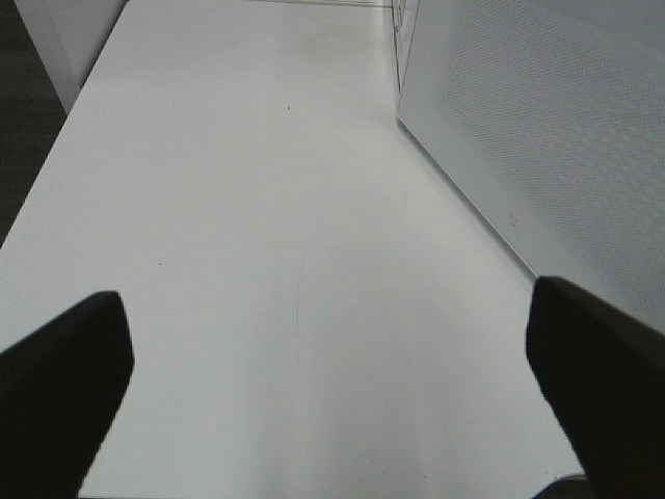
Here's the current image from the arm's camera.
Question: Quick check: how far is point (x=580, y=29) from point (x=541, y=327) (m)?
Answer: 0.268

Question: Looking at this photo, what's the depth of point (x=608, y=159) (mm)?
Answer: 327

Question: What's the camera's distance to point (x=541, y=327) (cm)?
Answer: 11.7

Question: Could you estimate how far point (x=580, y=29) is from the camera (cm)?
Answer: 31.7

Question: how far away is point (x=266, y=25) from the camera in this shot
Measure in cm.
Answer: 67.7

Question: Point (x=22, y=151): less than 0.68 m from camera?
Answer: No

